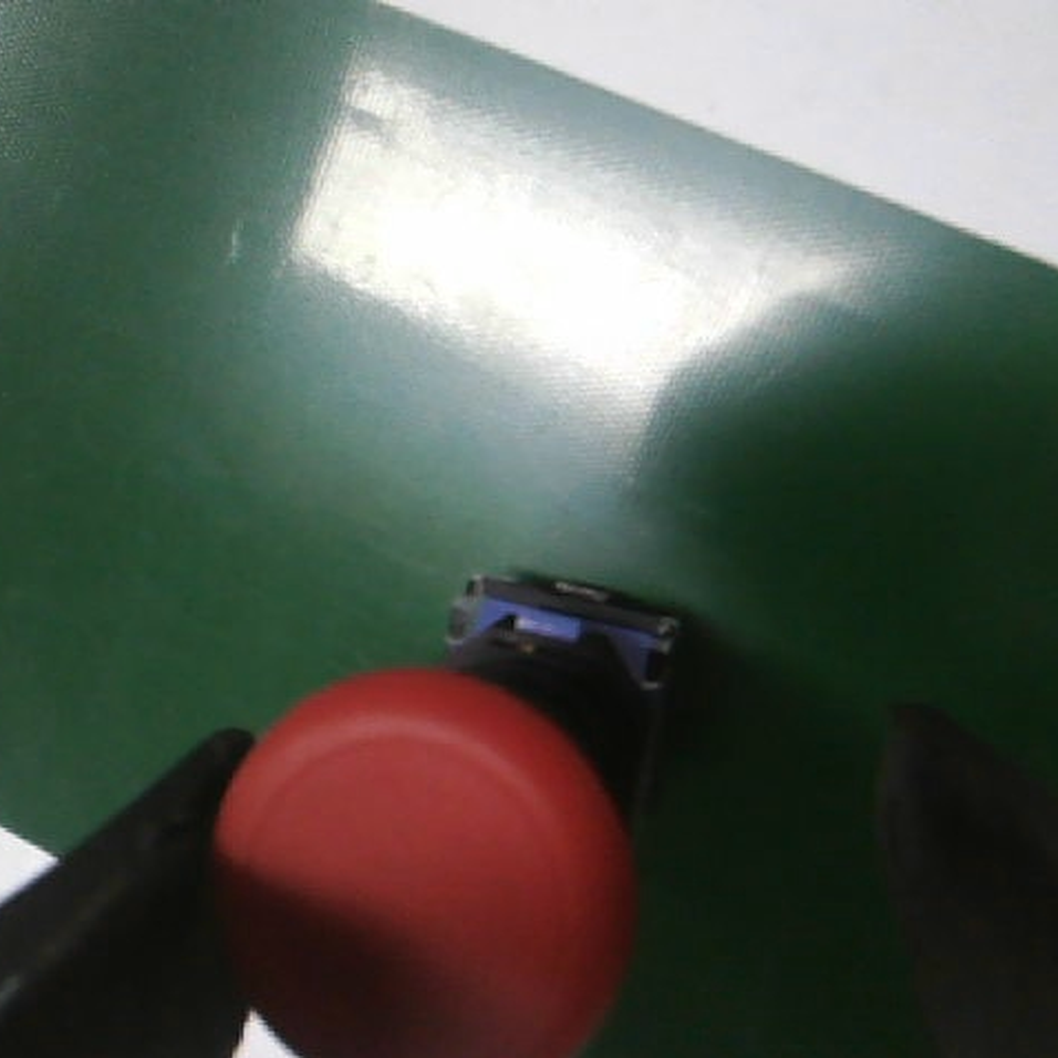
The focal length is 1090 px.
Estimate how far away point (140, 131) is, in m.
0.177
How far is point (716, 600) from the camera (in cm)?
16.2
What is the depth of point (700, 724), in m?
0.163
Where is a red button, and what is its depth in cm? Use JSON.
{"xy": [423, 862], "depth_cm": 8.2}
